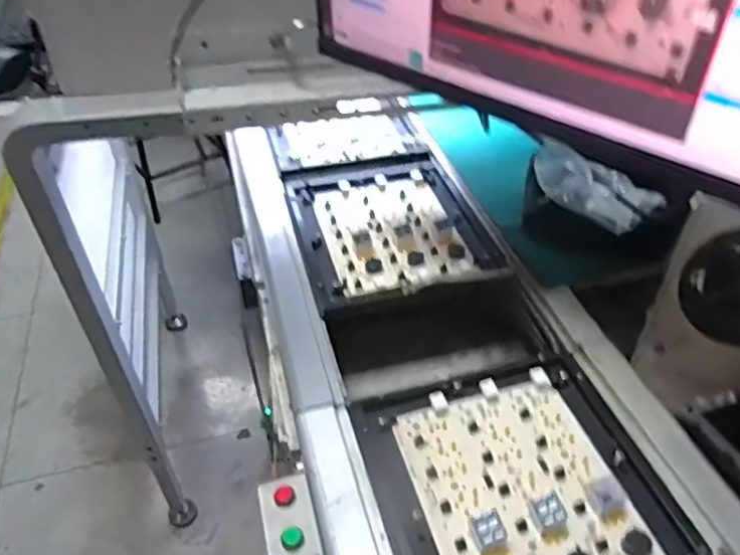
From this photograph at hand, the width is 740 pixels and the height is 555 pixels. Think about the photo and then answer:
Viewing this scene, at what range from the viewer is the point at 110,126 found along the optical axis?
2.407 ft

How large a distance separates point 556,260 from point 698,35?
1.148 feet

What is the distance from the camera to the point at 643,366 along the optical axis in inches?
23.68

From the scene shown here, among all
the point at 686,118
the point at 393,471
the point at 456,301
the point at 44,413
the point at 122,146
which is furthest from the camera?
the point at 44,413

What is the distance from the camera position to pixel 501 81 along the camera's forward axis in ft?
1.78

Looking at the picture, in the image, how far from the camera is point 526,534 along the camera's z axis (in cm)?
45.0

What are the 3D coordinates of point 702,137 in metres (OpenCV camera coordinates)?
(0.238, -0.099, 0.424)

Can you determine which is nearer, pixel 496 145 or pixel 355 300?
pixel 355 300

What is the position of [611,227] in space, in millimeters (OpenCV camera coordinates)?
(267, -53, 647)

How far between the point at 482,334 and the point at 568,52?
15.37 inches

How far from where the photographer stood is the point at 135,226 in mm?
1340

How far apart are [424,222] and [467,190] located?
0.309 ft

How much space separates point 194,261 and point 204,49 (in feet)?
4.09

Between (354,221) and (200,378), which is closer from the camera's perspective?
(354,221)

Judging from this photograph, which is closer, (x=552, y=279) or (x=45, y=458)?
(x=552, y=279)

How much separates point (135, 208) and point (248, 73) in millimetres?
681

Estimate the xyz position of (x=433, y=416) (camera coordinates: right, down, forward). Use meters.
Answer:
(0.061, 0.132, 0.546)

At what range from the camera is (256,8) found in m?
0.74

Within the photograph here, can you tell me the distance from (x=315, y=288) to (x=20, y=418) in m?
1.21

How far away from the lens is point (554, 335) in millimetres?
622

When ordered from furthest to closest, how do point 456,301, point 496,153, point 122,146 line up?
point 122,146, point 496,153, point 456,301

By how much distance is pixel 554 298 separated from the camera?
661 millimetres

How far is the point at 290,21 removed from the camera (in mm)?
750
